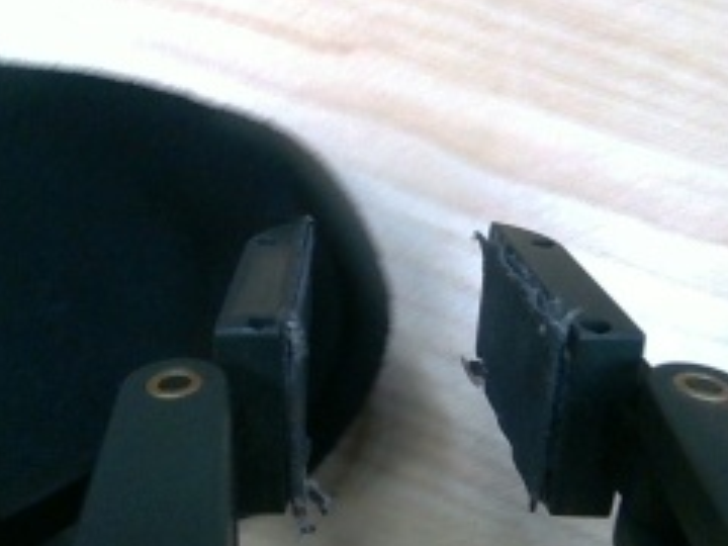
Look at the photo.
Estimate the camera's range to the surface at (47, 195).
113 millimeters
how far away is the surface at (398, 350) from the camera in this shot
127 millimeters
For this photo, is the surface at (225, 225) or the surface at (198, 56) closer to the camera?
The surface at (225, 225)
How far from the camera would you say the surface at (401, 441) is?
121 millimeters
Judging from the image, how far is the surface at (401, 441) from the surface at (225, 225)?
50 millimeters
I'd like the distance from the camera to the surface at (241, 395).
73 millimeters
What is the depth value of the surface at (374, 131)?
144 millimeters
